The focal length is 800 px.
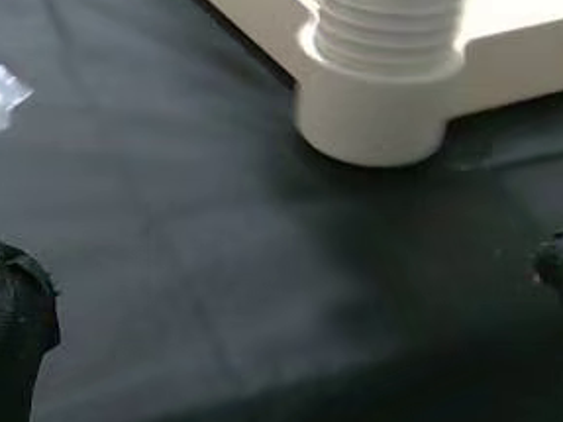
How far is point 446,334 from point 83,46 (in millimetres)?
204

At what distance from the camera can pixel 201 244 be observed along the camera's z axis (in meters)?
0.248

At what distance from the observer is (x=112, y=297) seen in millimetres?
227

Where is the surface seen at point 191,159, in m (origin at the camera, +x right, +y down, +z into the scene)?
(-0.032, -0.018, 0.283)

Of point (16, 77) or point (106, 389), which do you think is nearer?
point (106, 389)

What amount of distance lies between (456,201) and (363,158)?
0.035m

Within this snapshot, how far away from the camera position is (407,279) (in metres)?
0.243

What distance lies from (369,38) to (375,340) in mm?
99

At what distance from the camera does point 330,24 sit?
0.267 m

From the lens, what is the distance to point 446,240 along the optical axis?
0.258 meters

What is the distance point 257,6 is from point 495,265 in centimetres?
16.1

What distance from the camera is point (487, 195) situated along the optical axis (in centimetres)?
27.8

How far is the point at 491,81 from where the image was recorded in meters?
0.312

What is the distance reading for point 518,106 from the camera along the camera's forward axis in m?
0.328

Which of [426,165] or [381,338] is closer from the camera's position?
[381,338]

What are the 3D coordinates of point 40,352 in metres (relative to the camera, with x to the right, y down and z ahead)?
(-0.030, 0.017, 0.098)

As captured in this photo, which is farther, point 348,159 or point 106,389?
point 348,159

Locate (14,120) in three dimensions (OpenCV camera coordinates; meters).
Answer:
(-0.099, -0.033, 0.294)

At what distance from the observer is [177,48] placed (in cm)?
34.9

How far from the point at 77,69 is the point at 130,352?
0.513 feet

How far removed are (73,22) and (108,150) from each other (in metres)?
0.107
